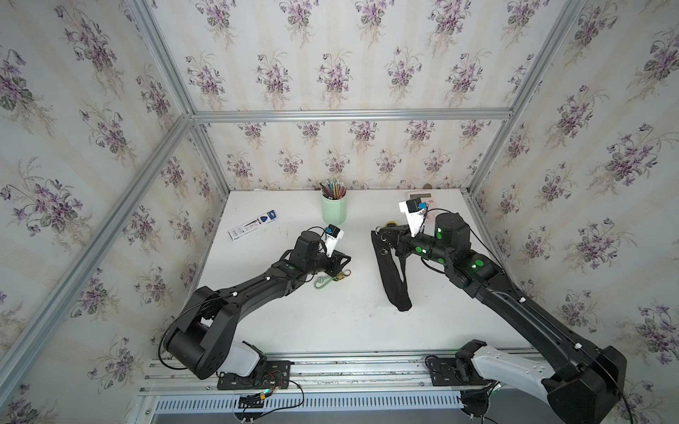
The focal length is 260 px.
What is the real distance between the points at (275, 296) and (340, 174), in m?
0.743
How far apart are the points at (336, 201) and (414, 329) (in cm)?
51.4
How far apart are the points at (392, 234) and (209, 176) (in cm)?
86.9
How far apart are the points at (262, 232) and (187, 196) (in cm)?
31.0
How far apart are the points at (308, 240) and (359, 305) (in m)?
0.353
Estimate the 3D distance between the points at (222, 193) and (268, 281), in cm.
82.0
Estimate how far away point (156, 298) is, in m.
0.809
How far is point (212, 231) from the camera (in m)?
1.142
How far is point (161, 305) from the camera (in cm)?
82.7
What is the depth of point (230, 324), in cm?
43.6
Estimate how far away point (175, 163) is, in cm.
91.0
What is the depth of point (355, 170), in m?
1.193
